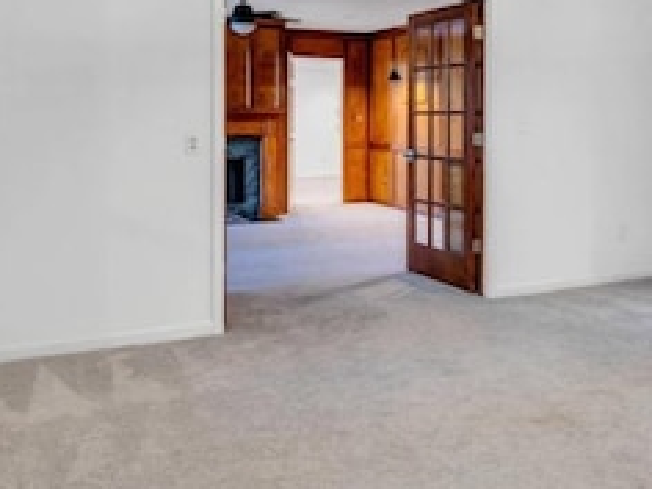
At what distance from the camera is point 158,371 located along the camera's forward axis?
3.85m

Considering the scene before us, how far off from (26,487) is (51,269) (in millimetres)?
1523

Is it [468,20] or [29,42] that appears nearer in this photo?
[29,42]

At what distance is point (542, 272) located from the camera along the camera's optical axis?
535 cm

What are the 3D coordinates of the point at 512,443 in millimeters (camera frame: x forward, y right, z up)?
(2982, 712, -726)

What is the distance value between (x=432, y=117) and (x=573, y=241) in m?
1.37

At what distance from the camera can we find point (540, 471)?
2.76 meters

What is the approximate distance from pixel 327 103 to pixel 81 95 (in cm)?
874

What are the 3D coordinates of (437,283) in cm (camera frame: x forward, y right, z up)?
(563, 83, -25)

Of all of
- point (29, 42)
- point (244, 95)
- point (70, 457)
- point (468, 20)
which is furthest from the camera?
point (244, 95)

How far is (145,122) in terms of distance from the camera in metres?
4.14

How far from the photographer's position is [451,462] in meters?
2.84

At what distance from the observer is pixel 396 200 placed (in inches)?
412

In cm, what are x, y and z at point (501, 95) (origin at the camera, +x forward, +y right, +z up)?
(505, 120, 102)

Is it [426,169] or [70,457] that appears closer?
[70,457]

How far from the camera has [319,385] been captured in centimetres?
364

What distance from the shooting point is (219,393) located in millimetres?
3552

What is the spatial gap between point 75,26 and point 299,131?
863cm

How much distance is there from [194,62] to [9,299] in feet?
4.96

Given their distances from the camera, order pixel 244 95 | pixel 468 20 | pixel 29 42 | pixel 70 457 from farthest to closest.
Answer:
1. pixel 244 95
2. pixel 468 20
3. pixel 29 42
4. pixel 70 457

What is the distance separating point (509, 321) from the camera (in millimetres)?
4598

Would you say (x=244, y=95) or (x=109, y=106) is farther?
(x=244, y=95)

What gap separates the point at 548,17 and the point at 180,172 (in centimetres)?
276
